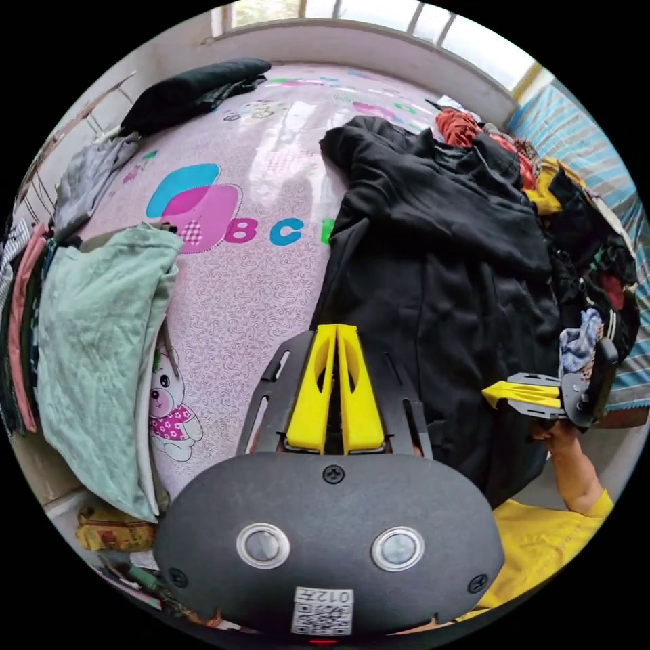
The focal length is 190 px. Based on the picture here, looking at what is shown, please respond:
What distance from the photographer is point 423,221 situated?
0.204 m

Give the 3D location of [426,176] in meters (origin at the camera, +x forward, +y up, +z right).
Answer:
(0.228, 0.253, 0.164)

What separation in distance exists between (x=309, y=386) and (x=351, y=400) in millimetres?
19

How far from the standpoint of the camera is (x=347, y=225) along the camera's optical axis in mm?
194

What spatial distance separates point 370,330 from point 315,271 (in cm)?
8.8

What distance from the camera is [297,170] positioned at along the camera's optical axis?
9.58 inches

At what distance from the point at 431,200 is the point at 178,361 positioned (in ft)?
1.377

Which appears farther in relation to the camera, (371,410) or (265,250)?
(265,250)

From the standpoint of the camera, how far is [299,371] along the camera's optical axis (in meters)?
0.089

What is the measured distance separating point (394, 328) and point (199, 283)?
0.245m

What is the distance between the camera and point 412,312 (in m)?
0.215

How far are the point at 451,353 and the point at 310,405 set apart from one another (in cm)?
22.0

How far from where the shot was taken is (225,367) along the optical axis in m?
0.191

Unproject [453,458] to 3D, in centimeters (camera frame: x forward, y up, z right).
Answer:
(20.1, -18.8, 18.4)

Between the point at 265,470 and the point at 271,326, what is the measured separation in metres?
0.163

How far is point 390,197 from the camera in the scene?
196 millimetres

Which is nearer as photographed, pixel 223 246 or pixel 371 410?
pixel 371 410

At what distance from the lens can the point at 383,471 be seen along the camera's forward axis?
47 mm

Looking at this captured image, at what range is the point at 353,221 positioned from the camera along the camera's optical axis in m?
0.191

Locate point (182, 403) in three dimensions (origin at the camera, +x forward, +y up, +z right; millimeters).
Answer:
(178, -88, -174)

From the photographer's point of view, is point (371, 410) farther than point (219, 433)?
No
